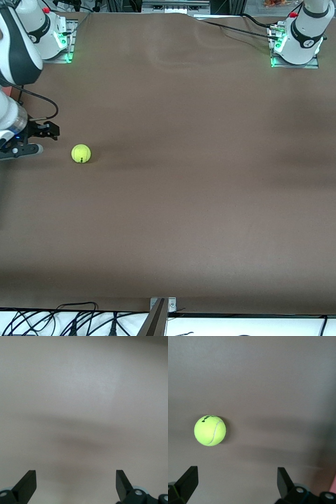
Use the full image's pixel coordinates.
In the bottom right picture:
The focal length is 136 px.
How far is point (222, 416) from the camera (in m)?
0.314
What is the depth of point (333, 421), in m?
0.309
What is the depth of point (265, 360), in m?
0.282
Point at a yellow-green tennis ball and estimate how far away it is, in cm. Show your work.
Position in the image: (210, 430)
Edges: (194, 430), (226, 430)
Size in the image = 226 − 194 = 32 px
Actual size ≈ 6.4 cm
Depth = focal length × actual size / size in the image = 136 × 6.4 / 32 = 27.2 cm
